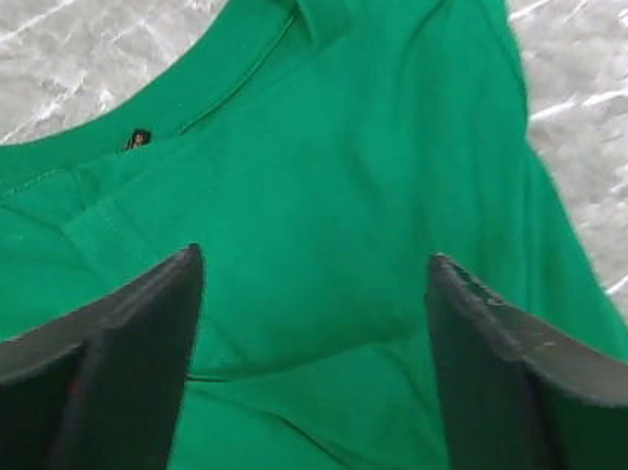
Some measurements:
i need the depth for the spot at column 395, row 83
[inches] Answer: Approximately 8.7 inches.
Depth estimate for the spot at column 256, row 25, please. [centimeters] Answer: Approximately 23.0 centimeters.
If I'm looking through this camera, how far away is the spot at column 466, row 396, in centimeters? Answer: Approximately 10.7 centimeters.
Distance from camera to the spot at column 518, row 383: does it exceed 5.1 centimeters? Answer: Yes.
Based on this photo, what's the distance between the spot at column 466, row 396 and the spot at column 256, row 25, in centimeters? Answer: Approximately 17.5 centimeters.
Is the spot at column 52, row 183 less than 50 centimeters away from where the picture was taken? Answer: Yes.
